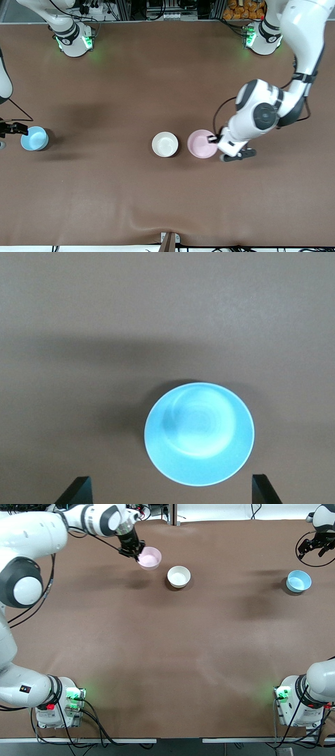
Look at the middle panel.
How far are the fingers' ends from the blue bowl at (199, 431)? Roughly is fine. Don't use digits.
one hundred eighty-one millimetres
